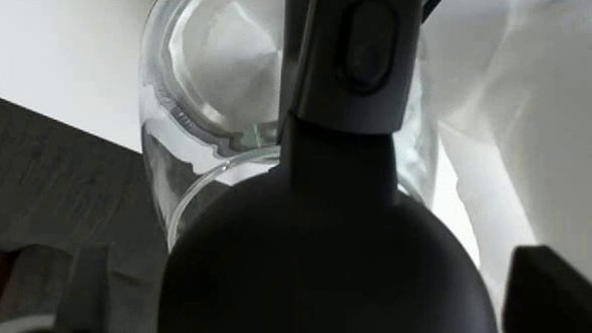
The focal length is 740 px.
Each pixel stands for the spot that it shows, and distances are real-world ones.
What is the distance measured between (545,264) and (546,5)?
14.06 inches

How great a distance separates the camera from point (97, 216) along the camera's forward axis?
3.673 ft

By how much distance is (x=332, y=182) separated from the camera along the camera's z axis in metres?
0.257

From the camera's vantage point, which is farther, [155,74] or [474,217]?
[474,217]

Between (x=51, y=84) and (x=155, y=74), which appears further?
(x=51, y=84)

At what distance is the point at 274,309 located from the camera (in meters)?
0.231

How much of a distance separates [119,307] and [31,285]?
153mm

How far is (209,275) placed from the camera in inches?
9.44

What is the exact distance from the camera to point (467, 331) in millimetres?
240

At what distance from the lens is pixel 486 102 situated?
498mm

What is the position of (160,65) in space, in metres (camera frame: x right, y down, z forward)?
(-0.079, -0.058, 0.421)

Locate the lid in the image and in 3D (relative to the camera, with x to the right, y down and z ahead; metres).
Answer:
(330, 305), at (0.010, 0.043, 0.232)

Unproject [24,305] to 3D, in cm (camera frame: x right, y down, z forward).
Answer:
(-43.6, 22.4, 112.8)

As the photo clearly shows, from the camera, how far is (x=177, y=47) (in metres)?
0.415

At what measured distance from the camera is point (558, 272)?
0.499ft

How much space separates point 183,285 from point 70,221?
93.4 cm

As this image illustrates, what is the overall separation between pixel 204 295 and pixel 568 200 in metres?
0.243

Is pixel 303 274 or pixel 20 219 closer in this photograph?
pixel 303 274
